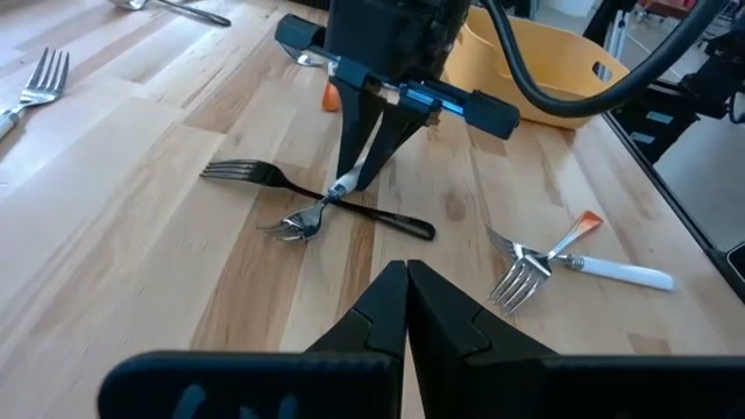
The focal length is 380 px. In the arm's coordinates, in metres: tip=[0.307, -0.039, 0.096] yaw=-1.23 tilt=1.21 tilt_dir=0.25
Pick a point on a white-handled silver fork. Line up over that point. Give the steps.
White-handled silver fork: pixel (44, 86)
Spot straight below the gripper: below the image
Error right in the image ≈ -0.259 m
Error up in the image ≈ 0.220 m
Image right, in the arm's axes = (cos(yaw), sin(yaw)) = (cos(-1.23), sin(-1.23)) = (0.334, -0.942)
Image up, in the arm's axes = (-sin(yaw), cos(yaw)) = (0.942, 0.334)
Move = error right · image right + error up · image up = -0.259 · (0.334, -0.942) + 0.220 · (0.942, 0.334) = (0.121, 0.317) m
Target = tip + move = (0.307, -0.039) + (0.121, 0.317) = (0.428, 0.278) m
Distance to move = √(0.121² + 0.317²) = 0.339 m
Lined up before moving (within 0.02 m)? 0.339 ≥ 0.02, so no
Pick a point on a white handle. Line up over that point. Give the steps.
White handle: pixel (632, 274)
Spot straight below the gripper: below the image
Error right in the image ≈ 0.222 m
Error up in the image ≈ 0.122 m
Image right, in the arm's axes = (cos(yaw), sin(yaw)) = (cos(-1.23), sin(-1.23)) = (0.334, -0.942)
Image up, in the arm's axes = (-sin(yaw), cos(yaw)) = (0.942, 0.334)
Move = error right · image right + error up · image up = 0.222 · (0.334, -0.942) + 0.122 · (0.942, 0.334) = (0.189, -0.168) m
Target = tip + move = (0.307, -0.039) + (0.189, -0.168) = (0.496, -0.207) m
Distance to move = √(0.189² + (-0.168)²) = 0.253 m
Lined up before moving (within 0.02 m)? 0.253 ≥ 0.02, so no
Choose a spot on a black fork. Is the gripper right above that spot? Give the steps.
Black fork: pixel (260, 172)
Spot straight below the gripper: below the image
Error right in the image ≈ -0.076 m
Error up in the image ≈ 0.157 m
Image right, in the arm's axes = (cos(yaw), sin(yaw)) = (cos(-1.23), sin(-1.23)) = (0.334, -0.942)
Image up, in the arm's axes = (-sin(yaw), cos(yaw)) = (0.942, 0.334)
Move = error right · image right + error up · image up = -0.076 · (0.334, -0.942) + 0.157 · (0.942, 0.334) = (0.123, 0.124) m
Target = tip + move = (0.307, -0.039) + (0.123, 0.124) = (0.430, 0.085) m
Distance to move = √(0.123² + 0.124²) = 0.175 m
Lined up (within 0.02 m)? 0.175 ≥ 0.02, so no
